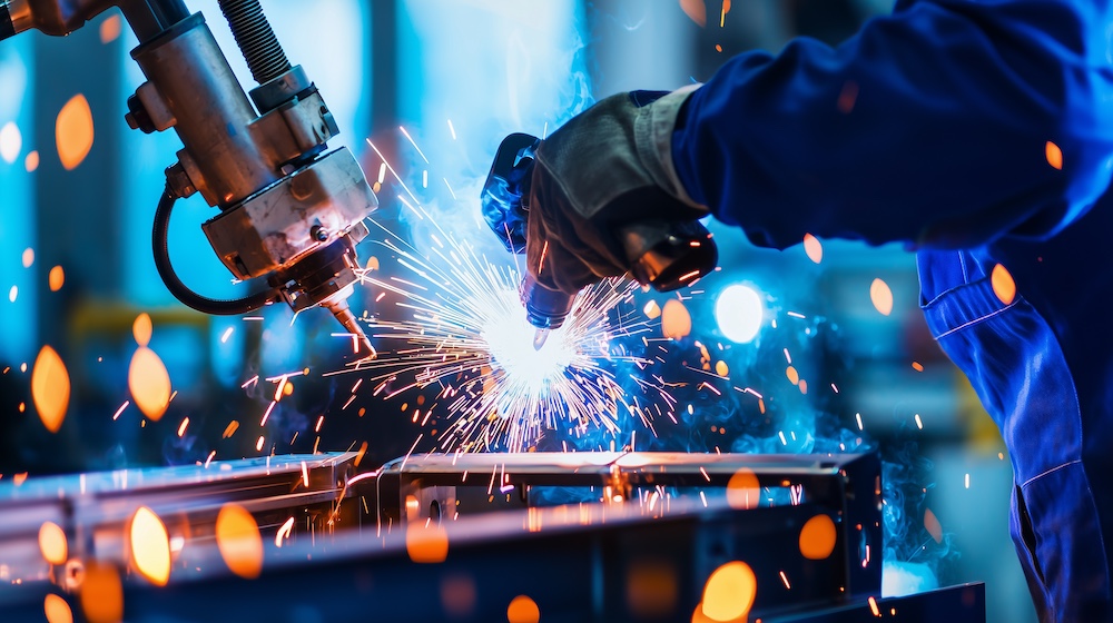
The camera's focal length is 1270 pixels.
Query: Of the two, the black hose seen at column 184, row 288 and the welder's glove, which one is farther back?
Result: The black hose.
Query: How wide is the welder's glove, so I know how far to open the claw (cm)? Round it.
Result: Approximately 11 centimetres.
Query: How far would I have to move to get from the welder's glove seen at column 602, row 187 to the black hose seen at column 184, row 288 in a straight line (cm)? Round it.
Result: Approximately 39 centimetres.
